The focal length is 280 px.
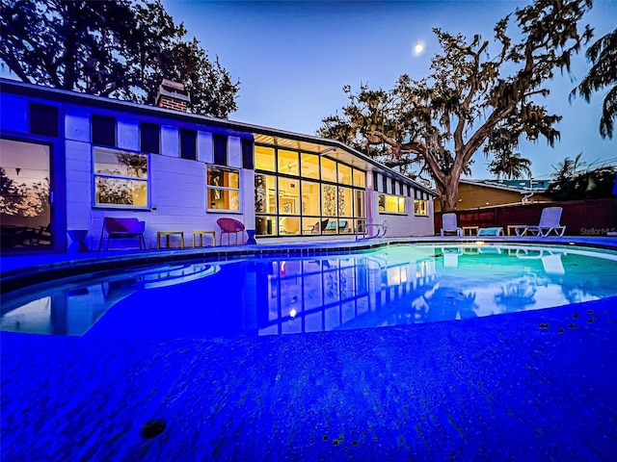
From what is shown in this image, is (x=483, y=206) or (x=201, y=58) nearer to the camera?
(x=201, y=58)

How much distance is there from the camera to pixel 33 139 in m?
5.70

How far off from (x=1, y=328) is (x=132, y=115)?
6277 mm

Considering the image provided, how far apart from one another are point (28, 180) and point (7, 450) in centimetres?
1035

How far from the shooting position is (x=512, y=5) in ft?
42.0

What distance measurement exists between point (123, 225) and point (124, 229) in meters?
0.09

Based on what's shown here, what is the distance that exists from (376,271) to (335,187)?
23.1 feet

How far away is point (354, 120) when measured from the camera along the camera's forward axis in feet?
54.0

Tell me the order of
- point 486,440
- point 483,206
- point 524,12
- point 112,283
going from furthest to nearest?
point 483,206, point 524,12, point 112,283, point 486,440

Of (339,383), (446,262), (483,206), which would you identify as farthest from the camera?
(483,206)

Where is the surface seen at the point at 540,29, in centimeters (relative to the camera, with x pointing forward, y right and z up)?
(1256, 1027, 894)

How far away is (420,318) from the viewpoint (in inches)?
88.7

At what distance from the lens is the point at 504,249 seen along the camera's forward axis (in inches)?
286

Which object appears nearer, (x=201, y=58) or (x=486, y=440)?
(x=486, y=440)

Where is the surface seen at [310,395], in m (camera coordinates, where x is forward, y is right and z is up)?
(0.83, 0.01, -0.48)

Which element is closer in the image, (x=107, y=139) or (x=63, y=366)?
(x=63, y=366)

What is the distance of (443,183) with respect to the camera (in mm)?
16469

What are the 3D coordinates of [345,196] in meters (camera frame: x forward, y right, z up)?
(11.88, 1.55, 1.43)

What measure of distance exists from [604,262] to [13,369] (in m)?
7.07

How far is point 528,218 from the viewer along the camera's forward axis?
12539mm

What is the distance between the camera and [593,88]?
41.1 ft

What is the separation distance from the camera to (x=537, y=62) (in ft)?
43.7

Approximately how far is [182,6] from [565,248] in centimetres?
1773
